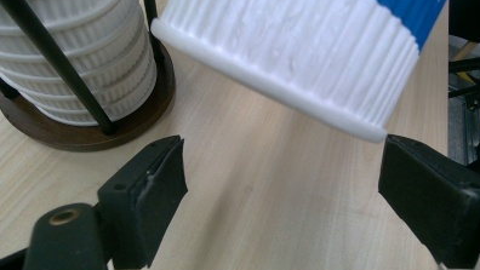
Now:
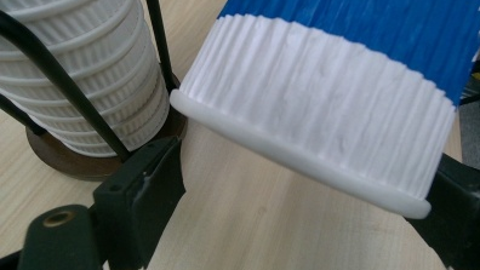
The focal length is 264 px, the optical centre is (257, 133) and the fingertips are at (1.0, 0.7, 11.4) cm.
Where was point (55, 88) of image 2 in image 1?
[27, 40]
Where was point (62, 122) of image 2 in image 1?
[36, 83]
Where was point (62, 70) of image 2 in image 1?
[35, 18]
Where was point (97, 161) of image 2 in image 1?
[76, 130]
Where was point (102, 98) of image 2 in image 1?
[82, 57]
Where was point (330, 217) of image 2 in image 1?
[316, 199]
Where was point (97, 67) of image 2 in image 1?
[77, 20]
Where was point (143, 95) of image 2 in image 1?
[128, 60]
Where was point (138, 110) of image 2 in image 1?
[123, 76]
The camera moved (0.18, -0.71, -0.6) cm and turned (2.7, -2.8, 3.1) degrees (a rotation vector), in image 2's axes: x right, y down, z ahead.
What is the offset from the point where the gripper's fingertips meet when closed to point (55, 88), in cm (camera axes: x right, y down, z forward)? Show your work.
Same point in image 1: (27, 40)
Lens distortion: small
With the camera's turn undone = (27, 40) rotated by (-2.7, 2.8, -3.1) degrees = (48, 69)
Shift in y = 69 - 88 = -19 px
Pixels from centre = 69 - 133 = -64 px
Depth = (focal length × move down - pixels from centre × move ahead) / shift = (264 × (-0.71) - (-64) × (-0.6)) / (-19) = (-187.44 - 38.4) / (-19) = -225.84 / (-19) = 11.9 cm
Right of the camera ≈ -9.3 cm
Down from the camera ≈ -2.0 cm
From the fingertips = (right, down, depth) - fingertips = (-9.3, -2.0, 11.9) - (1.0, 0.7, 11.4) = (-10.3, -2.7, 0.5) cm
Between the fingers? no
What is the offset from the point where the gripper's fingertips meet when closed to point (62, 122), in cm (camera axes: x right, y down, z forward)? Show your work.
Same point in image 1: (36, 83)
Lens distortion: small, but the parallax is too slight for a reliable depth
Estimated depth ≈ 13.6 cm
Right of the camera ≈ -10.2 cm
Down from the camera ≈ -0.6 cm
From the fingertips = (right, down, depth) - fingertips = (-10.2, -0.6, 13.6) - (1.0, 0.7, 11.4) = (-11.2, -1.3, 2.2) cm
Between the fingers? no
